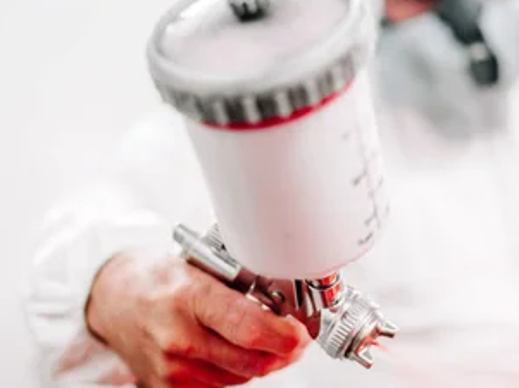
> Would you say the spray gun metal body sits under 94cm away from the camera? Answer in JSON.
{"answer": true}
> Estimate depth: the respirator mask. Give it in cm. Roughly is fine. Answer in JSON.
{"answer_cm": 93}
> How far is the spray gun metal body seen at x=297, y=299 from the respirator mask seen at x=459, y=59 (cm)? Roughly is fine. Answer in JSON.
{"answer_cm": 31}
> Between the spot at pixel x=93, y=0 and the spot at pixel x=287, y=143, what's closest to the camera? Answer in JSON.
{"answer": "spot at pixel x=287, y=143"}
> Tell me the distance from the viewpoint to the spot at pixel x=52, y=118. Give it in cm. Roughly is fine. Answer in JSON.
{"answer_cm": 85}
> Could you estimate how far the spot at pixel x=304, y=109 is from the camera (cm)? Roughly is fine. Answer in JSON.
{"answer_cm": 54}
